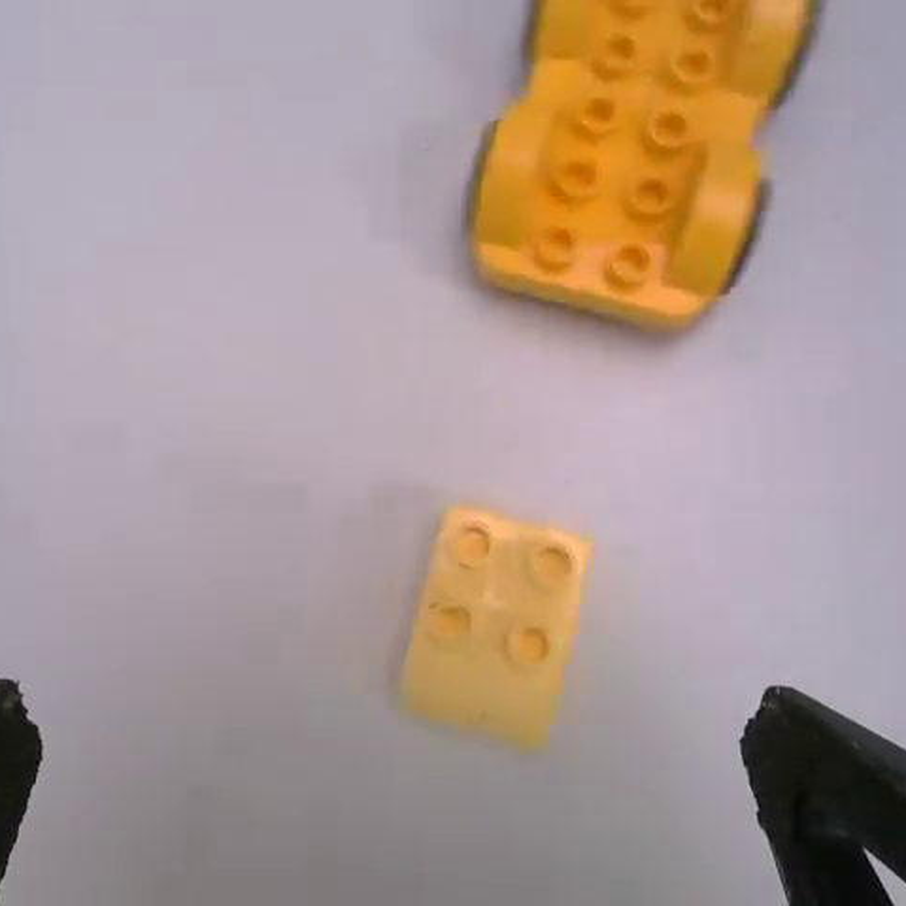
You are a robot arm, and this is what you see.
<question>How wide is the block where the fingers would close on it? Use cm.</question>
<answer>The width of the block is 3.2 cm.</answer>
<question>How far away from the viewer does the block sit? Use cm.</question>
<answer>In this image, the depth of the block is roughly 15.0 cm.</answer>
